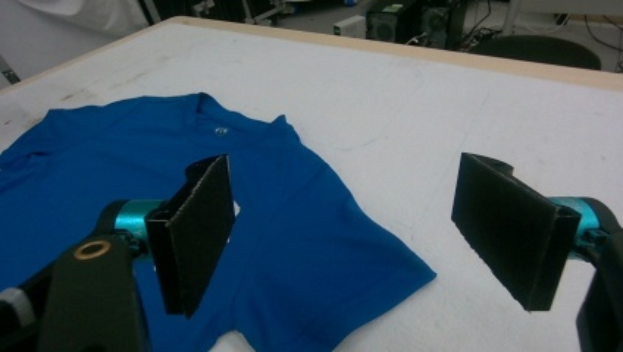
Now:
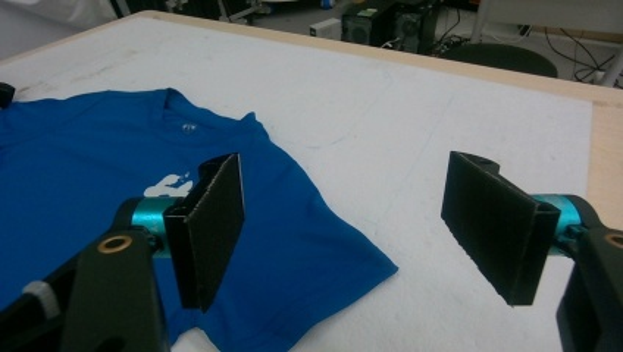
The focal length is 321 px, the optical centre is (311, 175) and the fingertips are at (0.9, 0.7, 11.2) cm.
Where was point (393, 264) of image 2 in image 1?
[431, 270]
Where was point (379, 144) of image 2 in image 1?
[412, 145]
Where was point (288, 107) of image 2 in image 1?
[318, 109]
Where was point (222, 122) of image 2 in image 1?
[253, 125]
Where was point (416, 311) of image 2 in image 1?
[457, 320]
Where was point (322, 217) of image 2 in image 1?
[355, 221]
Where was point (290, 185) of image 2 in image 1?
[322, 188]
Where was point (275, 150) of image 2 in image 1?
[306, 153]
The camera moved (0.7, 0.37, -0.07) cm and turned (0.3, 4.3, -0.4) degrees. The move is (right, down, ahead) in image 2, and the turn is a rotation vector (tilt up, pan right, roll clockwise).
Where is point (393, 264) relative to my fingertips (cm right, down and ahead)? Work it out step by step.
In image 1: (431, 270)
Lens distortion: small
With the camera's turn undone = (431, 270) rotated by (-0.3, -4.3, 0.4) degrees = (404, 270)
Parallax in x = 404 − 393 = 11 px
Pixels from centre = 404 − 311 = 93 px
Depth = (focal length × move right − pixels from centre × move ahead) / parallax = (321 × 0.7 − 93 × (-0.07)) / 11 = (224.7 − (-6.51)) / 11 = 231.21 / 11 = 21.0 cm
Right of the camera = (x − centre x) × depth / focal length = (393 − 311) × 21.0 / 321 = 5.4 cm
Down from the camera = (y − centre y) × depth / focal length = (264 − 175) × 21.0 / 321 = 5.8 cm
From the fingertips = (right, down, depth) − fingertips = (5.4, 5.8, 21.0) − (0.9, 0.7, 11.2) = (4.5, 5.1, 9.8) cm
If I closed now, would that point be between the fingertips? no
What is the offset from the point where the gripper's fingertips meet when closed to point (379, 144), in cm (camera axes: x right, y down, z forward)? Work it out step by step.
In image 1: (412, 145)
Lens distortion: small
With the camera's turn undone = (412, 145) rotated by (-0.3, -4.3, 0.4) degrees = (386, 148)
Parallax in x = 386 − 379 = 7 px, too small to triangulate
Depth ≈ 29.9 cm
Right of the camera = (x − centre x) × depth / focal length = (379 − 311) × 29.9 / 321 = 6.3 cm
Down from the camera = (y − centre y) × depth / focal length = (144 − 175) × 29.9 / 321 = -2.9 cm
From the fingertips = (right, down, depth) − fingertips = (6.3, -2.9, 29.9) − (0.9, 0.7, 11.2) = (5.4, -3.6, 18.7) cm
If I closed now, would that point be between the fingertips? no
